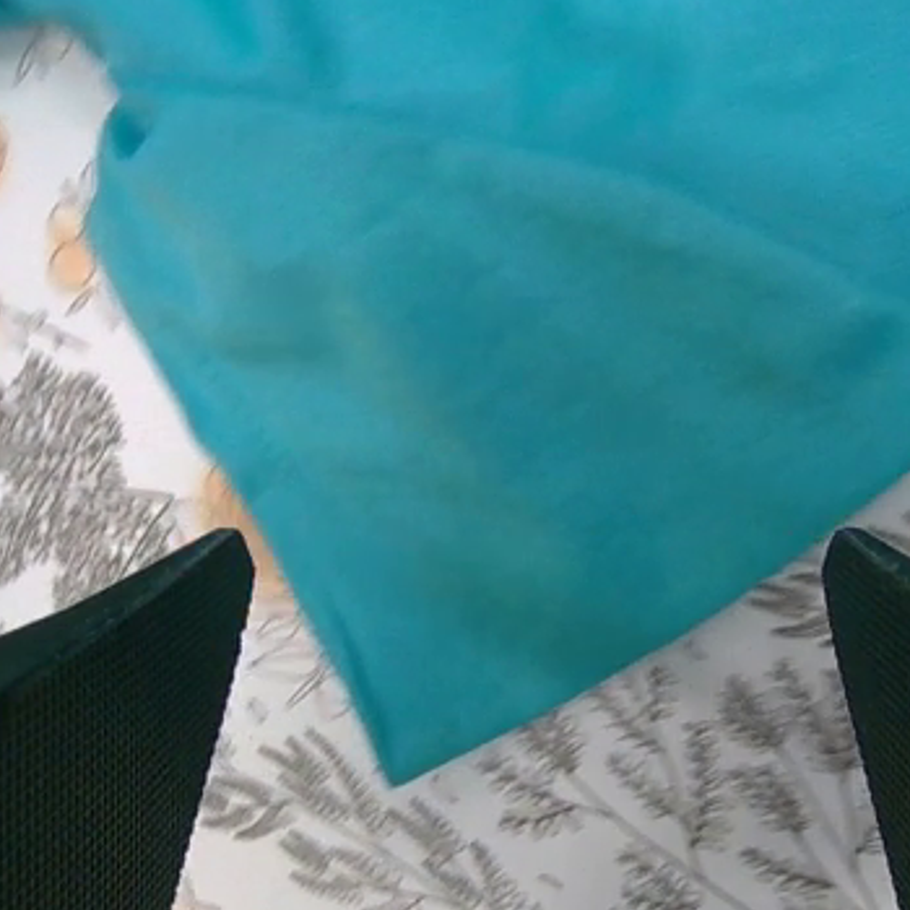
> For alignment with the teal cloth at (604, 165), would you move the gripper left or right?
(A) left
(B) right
B
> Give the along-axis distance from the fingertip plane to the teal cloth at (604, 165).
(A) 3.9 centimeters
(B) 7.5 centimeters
B
